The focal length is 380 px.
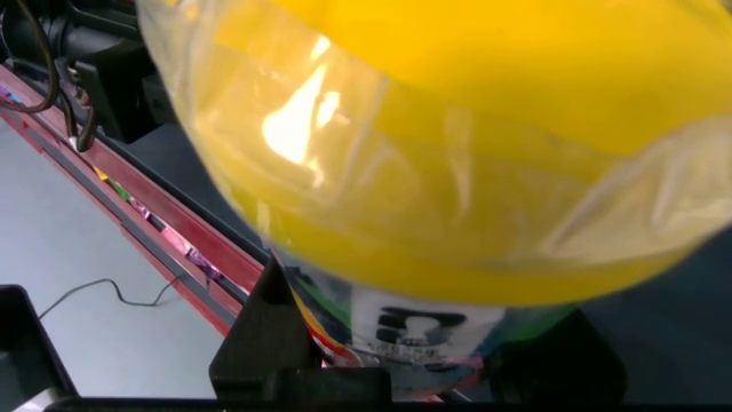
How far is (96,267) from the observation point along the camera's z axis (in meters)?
1.46

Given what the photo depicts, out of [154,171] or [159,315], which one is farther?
[159,315]

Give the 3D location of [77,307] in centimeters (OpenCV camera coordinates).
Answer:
(-104.8, 37.5, 137.8)

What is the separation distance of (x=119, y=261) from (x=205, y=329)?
1.673ft

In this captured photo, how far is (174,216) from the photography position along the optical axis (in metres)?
0.39

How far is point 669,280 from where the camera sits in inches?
10.24

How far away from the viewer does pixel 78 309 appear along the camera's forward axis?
4.508 ft

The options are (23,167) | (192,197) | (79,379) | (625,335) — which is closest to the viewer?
(625,335)

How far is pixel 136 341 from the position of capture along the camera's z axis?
4.158 ft

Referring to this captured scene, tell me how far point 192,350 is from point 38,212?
1092mm

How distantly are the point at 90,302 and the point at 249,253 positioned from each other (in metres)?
1.42

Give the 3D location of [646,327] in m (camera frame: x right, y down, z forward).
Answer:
(0.183, 0.079, 0.240)

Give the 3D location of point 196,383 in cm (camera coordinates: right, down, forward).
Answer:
(-51.5, 55.3, 115.9)

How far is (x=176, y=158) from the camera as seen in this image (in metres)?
0.42

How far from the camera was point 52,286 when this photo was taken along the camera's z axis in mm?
1444

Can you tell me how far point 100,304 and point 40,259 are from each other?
408 mm

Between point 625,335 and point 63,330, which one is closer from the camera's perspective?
point 625,335

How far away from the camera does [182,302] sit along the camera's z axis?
1.31 metres

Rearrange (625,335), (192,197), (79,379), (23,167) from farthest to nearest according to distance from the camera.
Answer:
(23,167) → (79,379) → (192,197) → (625,335)

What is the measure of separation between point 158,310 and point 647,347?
4.707 ft

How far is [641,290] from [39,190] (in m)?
2.26

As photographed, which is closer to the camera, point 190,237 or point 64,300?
point 190,237

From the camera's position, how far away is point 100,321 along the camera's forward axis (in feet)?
4.38
